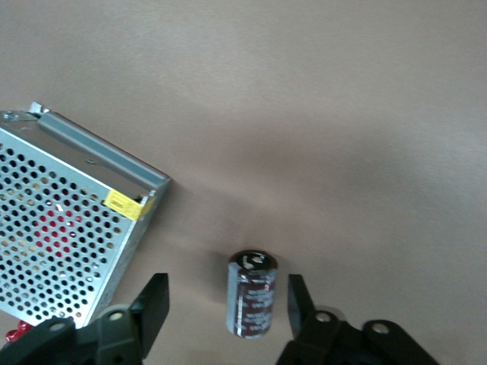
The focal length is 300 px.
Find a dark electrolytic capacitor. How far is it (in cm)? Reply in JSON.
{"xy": [253, 293], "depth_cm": 17.2}
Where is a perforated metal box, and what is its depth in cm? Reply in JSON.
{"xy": [61, 229], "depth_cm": 16.1}
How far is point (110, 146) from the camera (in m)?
0.179
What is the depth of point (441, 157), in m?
0.168
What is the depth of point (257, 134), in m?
0.174
